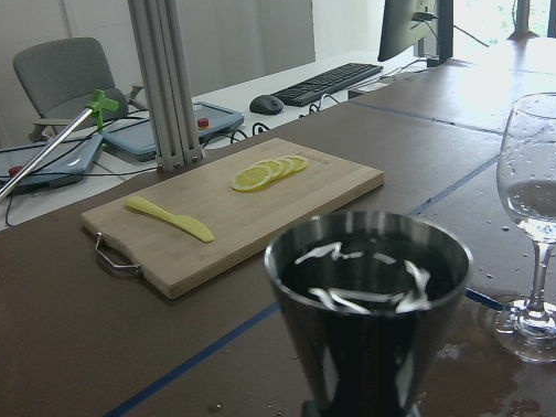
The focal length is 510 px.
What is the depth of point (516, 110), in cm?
36.9
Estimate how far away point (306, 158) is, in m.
0.764
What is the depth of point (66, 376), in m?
0.425
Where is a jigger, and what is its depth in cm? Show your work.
Pixel: (365, 334)
Endpoints: (282, 314), (452, 314)
Span in the image = 452 − 282 = 170 px
True span ≈ 6.4 cm
Depth = focal length × true span ÷ span in the image = 510 × 6.4 ÷ 170 = 19.2 cm
